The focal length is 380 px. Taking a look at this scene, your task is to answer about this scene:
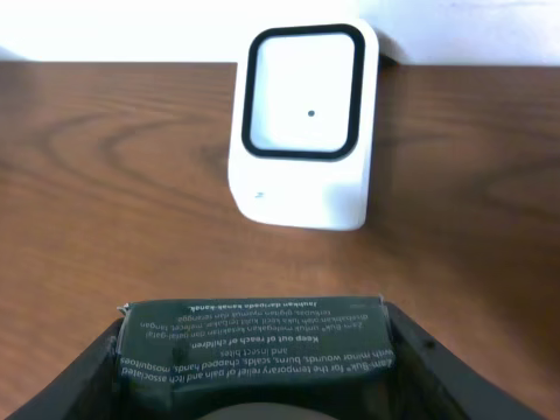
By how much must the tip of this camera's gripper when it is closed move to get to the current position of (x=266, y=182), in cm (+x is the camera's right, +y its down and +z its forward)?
(0.1, -5.1, 13.5)

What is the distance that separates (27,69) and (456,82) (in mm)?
440

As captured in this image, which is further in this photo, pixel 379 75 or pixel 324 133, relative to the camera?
pixel 379 75

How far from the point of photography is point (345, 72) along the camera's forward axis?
0.226 metres

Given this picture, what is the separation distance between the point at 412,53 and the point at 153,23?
214 mm

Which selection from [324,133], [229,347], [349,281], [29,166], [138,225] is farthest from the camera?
[29,166]

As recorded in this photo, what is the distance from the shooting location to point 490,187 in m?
0.269

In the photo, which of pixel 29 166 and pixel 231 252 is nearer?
pixel 231 252

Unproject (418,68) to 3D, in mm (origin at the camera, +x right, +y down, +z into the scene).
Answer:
(109, -113, 311)

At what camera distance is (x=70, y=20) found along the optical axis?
33.6 centimetres

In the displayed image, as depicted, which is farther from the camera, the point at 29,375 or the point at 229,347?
the point at 29,375

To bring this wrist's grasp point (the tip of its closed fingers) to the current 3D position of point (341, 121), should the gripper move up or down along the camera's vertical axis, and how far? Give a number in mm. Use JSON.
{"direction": "up", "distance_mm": 86}

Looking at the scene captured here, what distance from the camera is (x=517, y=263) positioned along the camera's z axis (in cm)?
24.9

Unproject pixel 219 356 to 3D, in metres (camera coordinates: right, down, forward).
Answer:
(-0.011, 0.027, 0.069)

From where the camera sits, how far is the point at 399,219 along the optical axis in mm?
271

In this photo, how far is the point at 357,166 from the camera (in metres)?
0.219

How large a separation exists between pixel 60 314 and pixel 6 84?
28.9cm

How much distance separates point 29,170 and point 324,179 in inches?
11.73

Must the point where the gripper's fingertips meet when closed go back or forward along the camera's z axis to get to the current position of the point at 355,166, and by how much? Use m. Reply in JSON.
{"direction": "forward", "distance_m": 0.125}

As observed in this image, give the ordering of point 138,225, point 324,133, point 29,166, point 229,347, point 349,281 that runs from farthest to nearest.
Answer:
point 29,166 → point 138,225 → point 349,281 → point 324,133 → point 229,347

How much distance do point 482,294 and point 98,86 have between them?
1.247 feet

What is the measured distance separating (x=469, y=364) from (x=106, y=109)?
1.189ft

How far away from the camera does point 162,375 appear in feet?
0.220

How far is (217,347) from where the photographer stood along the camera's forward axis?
0.070 metres

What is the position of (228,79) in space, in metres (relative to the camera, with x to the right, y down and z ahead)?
(-0.048, -0.119, 0.344)

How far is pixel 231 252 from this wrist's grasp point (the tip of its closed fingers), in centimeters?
19.0

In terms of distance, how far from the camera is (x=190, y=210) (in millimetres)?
301
